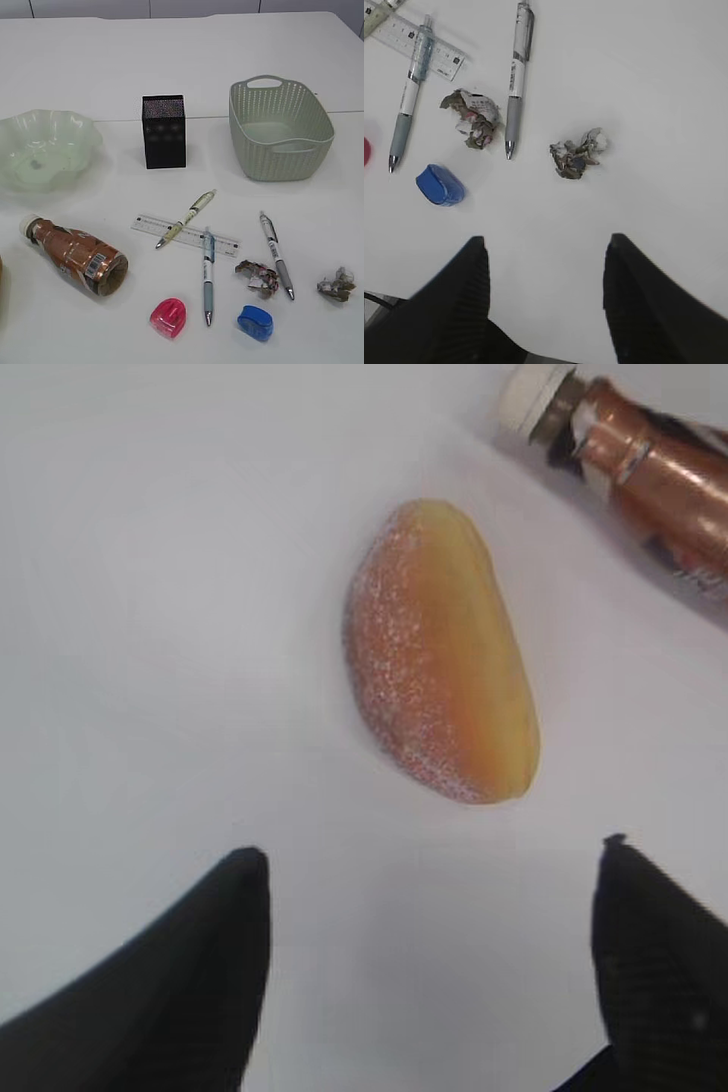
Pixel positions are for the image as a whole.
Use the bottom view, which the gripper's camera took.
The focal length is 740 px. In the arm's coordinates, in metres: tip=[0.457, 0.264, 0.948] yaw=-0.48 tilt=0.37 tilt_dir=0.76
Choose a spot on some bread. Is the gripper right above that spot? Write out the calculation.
Bread: pixel (441, 651)
Going straight down, the gripper lands at: (369, 772)
Error right in the picture ~ 0.022 m
Error up in the picture ~ 0.047 m
Picture right, in the arm's axes = (cos(yaw), sin(yaw)) = (cos(-0.48), sin(-0.48)) = (0.887, -0.462)
Picture up, in the arm's axes = (-sin(yaw), cos(yaw)) = (0.462, 0.887)
Move = error right * picture right + error up * picture up = 0.022 * (0.887, -0.462) + 0.047 * (0.462, 0.887) = (0.041, 0.032) m
Target = tip + move = (0.457, 0.264) + (0.041, 0.032) = (0.498, 0.296) m
Distance to move = sqrt(0.041**2 + 0.032**2) = 0.052 m
Lined up (within 0.02 m)? 0.052 >= 0.02, so no
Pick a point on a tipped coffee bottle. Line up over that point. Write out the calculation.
Tipped coffee bottle: pixel (722, 504)
Going straight down, the gripper lands at: (369, 772)
Error right in the picture ~ 0.126 m
Error up in the picture ~ 0.102 m
Picture right, in the arm's axes = (cos(yaw), sin(yaw)) = (cos(-0.48), sin(-0.48)) = (0.887, -0.462)
Picture up, in the arm's axes = (-sin(yaw), cos(yaw)) = (0.462, 0.887)
Move = error right * picture right + error up * picture up = 0.126 * (0.887, -0.462) + 0.102 * (0.462, 0.887) = (0.159, 0.032) m
Target = tip + move = (0.457, 0.264) + (0.159, 0.032) = (0.616, 0.296) m
Distance to move = sqrt(0.159**2 + 0.032**2) = 0.162 m
Lined up before the move (within 0.02 m)? 0.162 >= 0.02, so no
